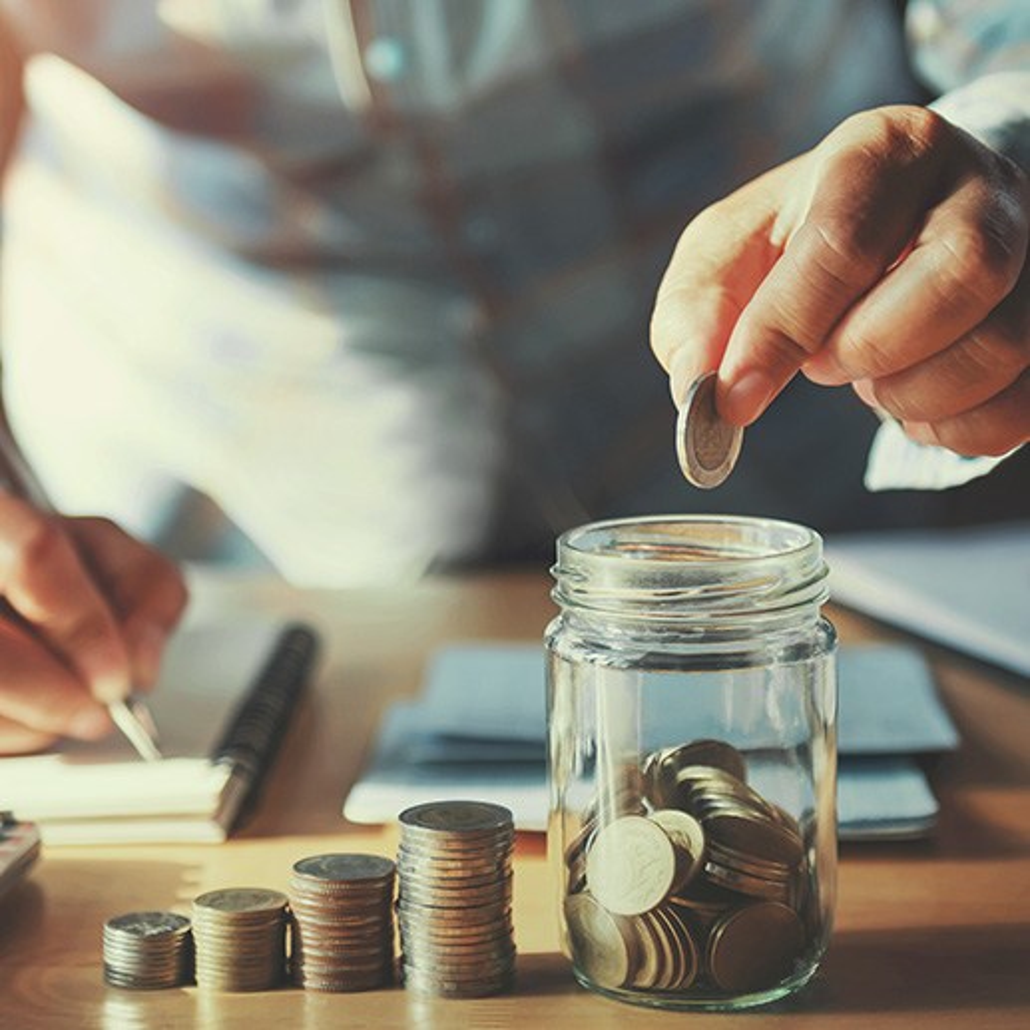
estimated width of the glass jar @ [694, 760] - 2.6 inches
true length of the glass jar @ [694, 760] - 4.4 inches
